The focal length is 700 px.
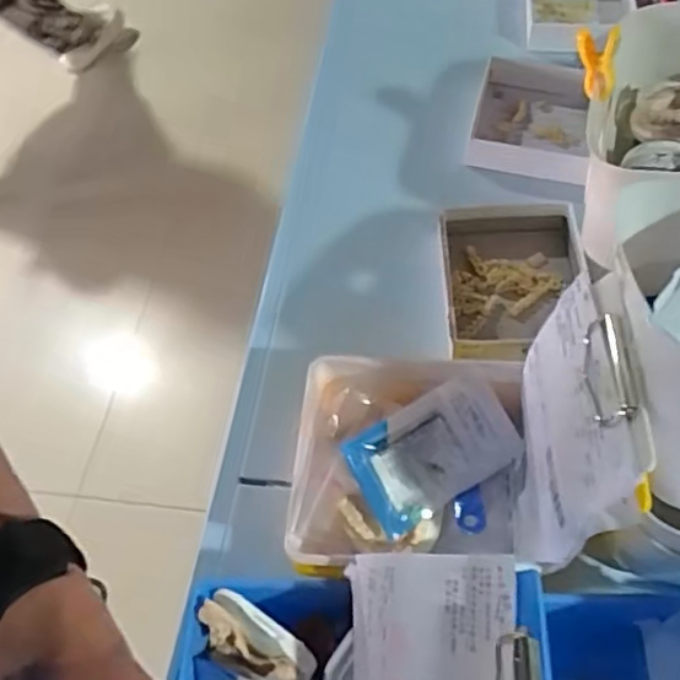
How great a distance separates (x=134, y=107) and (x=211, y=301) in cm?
51.0

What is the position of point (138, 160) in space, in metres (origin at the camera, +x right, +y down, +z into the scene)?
(-0.496, -0.448, 1.732)

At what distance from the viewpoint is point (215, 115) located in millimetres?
1565

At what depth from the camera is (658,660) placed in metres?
0.48

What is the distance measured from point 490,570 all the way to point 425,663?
60 mm

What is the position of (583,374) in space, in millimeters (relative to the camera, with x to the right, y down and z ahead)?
(141, 19, 399)

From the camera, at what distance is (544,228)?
2.089ft

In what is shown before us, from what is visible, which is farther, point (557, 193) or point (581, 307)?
point (557, 193)

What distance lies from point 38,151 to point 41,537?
1620 mm

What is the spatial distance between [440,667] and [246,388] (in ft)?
1.04

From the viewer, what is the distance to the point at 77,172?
175.7cm

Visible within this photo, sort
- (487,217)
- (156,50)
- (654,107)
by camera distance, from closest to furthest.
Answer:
(654,107)
(487,217)
(156,50)

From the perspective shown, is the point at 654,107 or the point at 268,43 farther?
the point at 268,43

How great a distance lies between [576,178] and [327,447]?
35.2 cm

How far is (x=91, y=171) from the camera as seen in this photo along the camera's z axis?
5.764 feet

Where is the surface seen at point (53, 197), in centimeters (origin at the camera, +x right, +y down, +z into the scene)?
(-71.2, -36.4, 178.0)

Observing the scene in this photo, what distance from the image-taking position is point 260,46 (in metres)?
1.36

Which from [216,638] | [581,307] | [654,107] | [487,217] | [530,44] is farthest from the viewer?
[530,44]

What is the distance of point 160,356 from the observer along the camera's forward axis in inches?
83.01

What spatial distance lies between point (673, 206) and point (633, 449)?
178 millimetres

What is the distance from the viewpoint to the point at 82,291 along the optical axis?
1.88 m

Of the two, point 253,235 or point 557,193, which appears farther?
point 253,235

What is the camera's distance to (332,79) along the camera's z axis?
1.23 metres
